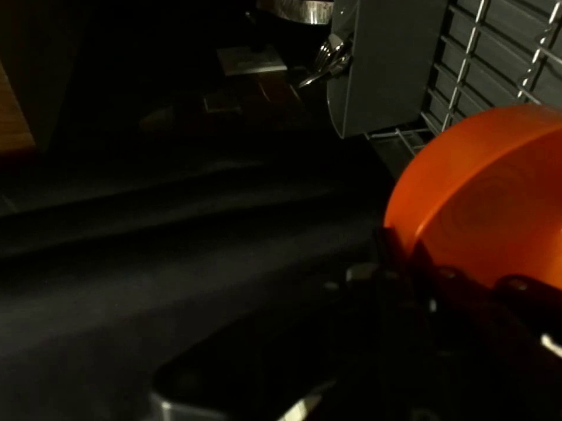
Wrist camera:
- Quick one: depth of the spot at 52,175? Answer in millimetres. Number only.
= 442
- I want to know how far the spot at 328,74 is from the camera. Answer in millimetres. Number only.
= 451
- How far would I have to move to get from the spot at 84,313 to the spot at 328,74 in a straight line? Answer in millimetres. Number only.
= 318
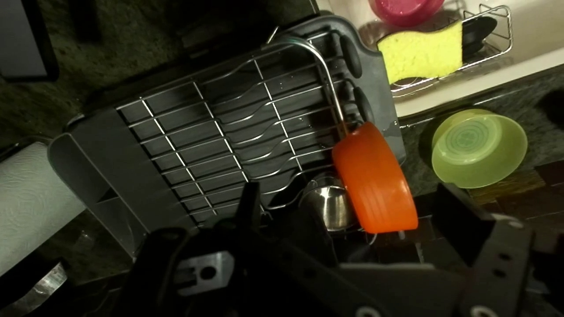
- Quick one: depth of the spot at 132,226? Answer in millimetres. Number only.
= 484
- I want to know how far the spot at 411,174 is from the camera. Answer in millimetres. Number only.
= 530
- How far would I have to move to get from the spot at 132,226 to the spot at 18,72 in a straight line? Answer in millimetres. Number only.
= 277
